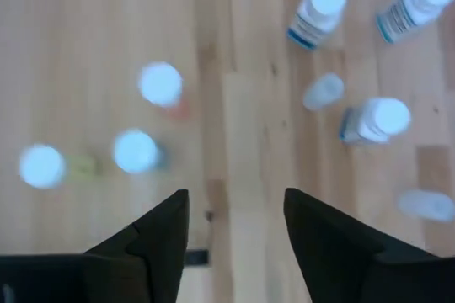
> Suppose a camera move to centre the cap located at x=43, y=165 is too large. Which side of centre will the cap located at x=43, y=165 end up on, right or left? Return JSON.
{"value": "right"}
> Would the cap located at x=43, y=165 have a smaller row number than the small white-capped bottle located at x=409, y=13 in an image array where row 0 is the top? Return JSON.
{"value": "no"}
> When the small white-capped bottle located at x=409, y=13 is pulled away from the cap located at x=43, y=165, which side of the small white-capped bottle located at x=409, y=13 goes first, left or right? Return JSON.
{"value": "right"}
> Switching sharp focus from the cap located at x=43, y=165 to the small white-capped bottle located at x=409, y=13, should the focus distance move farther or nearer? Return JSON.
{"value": "farther"}
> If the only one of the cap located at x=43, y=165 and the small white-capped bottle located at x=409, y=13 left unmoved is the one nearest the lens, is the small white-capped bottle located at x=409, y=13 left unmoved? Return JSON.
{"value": "no"}
